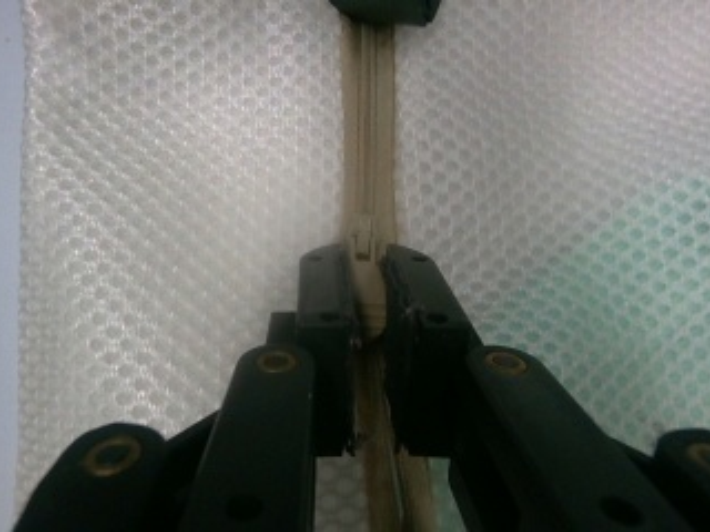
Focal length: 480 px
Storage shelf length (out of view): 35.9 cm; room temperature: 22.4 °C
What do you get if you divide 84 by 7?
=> Dividing 84 by 7 gives 12.
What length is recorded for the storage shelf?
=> 35.9 cm
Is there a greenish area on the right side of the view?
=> Yes, there is.
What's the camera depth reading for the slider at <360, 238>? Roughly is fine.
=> 4 inches
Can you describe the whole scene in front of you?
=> Two black gripper fingers with brass-coloured rings at their joints reach in from the bottom and meet around a beige zipper pull. The zipper runs up the middle of a whitish, honeycomb-textured material, with a pale green patch showing on the right. A dark green or black object sits at the top end of the zipper.
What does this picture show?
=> Your black gripper is closed around the pull tab of a beige zipper on a pale, translucent mesh-textured material.
